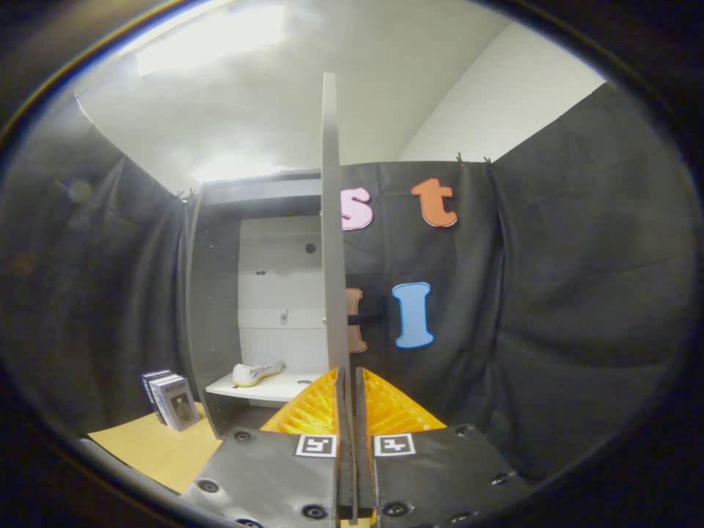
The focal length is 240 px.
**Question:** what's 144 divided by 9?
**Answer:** 144 divided by 9 is 16.

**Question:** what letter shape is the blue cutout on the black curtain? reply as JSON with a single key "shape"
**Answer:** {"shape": "l"}

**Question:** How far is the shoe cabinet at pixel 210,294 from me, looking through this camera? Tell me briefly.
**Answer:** The range from the camera to the shoe cabinet at pixel 210,294 is 0.573 m.

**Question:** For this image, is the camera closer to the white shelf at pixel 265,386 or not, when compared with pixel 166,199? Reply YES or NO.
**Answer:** YES

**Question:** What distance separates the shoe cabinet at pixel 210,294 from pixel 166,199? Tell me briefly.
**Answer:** Taking depth into account, the shoe cabinet at pixel 210,294 and pixel 166,199 are 0.810 m apart.

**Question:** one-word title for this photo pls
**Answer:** Cabinet

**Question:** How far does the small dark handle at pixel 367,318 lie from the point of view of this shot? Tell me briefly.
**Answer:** The distance from the camera to the small dark handle at pixel 367,318 is 0.953 m.

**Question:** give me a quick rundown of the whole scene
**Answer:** A gripper with orange fingers is up against the edge of an open door on a grey cabinet with a single shoe inside. Black curtains surround the area, with colorful letter cutouts behind the door. A few books stand on a yellowish surface to the left.

